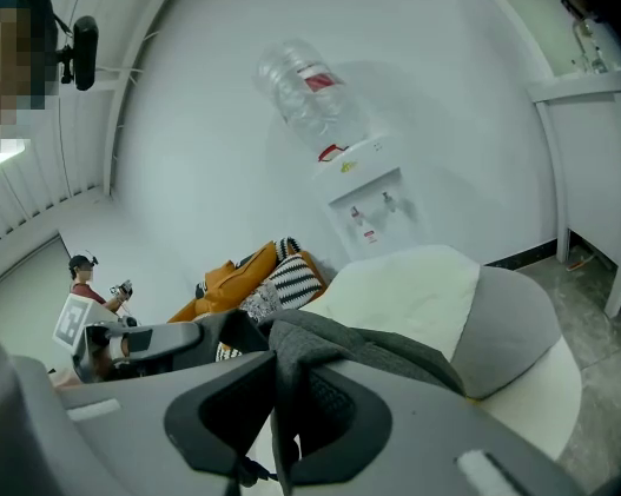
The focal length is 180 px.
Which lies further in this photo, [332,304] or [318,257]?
[318,257]

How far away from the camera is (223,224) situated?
1.261 metres

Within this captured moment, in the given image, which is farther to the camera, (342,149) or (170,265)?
(170,265)

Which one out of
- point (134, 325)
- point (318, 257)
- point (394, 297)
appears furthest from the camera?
point (318, 257)

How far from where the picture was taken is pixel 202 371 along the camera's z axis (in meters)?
0.061

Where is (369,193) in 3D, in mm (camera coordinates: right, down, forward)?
(184, -169, 544)

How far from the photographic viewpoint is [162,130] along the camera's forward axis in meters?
1.055

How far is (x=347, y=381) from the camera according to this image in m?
0.067

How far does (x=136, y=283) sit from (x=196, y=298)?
1094mm

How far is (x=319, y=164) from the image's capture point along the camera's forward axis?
0.654 meters

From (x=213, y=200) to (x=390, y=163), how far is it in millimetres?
1184

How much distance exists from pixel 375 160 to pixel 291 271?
0.612m

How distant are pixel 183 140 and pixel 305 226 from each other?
114.1cm

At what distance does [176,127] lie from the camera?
3.297ft

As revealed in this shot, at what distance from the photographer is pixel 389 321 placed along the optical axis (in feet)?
1.549

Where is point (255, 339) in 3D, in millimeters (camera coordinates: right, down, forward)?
(-59, 101, 173)

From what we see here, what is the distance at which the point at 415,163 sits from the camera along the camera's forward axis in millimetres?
696

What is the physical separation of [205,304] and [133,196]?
1.767 meters

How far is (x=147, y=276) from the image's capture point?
195.7cm

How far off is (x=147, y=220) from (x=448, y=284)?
2.779 meters

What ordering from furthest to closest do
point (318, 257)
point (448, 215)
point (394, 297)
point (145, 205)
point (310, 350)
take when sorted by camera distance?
point (145, 205) > point (318, 257) > point (448, 215) > point (394, 297) > point (310, 350)

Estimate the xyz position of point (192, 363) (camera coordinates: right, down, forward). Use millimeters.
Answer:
(-116, 115, 132)

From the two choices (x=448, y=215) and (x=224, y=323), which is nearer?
(x=224, y=323)
